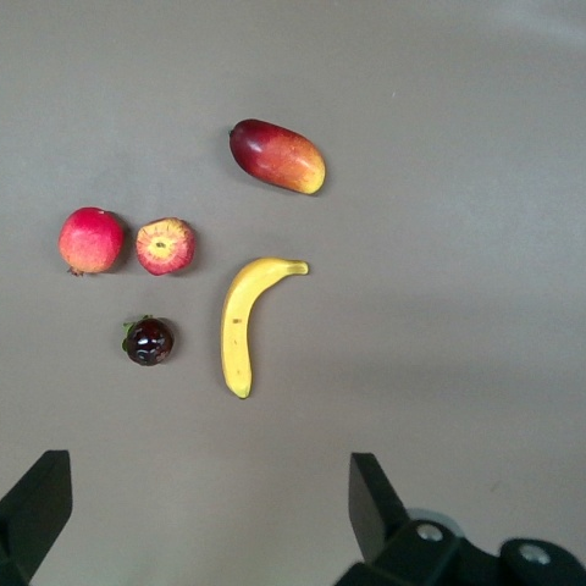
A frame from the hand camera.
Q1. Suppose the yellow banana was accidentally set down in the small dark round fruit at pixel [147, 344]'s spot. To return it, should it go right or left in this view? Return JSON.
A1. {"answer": "right"}

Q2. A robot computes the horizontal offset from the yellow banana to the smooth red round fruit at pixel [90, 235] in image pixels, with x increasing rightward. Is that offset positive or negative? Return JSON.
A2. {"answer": "negative"}

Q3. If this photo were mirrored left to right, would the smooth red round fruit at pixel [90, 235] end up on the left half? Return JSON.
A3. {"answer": "no"}

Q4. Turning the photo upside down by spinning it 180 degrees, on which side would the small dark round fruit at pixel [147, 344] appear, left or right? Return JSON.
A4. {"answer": "right"}

